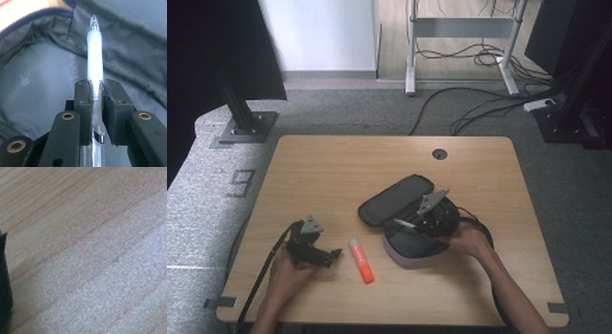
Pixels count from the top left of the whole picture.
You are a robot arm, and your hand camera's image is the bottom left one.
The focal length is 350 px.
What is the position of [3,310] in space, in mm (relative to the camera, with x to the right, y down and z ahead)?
(-19, 15, 93)

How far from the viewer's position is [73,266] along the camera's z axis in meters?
0.103

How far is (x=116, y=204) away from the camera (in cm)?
10.8

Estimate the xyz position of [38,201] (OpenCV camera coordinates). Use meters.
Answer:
(-0.013, -0.015, 0.113)

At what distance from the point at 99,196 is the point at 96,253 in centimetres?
1.9

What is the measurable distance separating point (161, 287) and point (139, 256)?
0.44 inches

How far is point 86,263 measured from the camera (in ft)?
0.336

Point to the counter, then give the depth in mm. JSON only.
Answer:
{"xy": [139, 215], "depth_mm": 105}

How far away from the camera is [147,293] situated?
96mm

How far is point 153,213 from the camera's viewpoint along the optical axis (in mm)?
105

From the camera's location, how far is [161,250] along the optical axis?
0.099 meters

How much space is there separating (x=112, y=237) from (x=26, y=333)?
0.036 m

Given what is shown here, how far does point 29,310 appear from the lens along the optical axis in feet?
0.329

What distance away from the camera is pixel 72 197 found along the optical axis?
0.366 feet
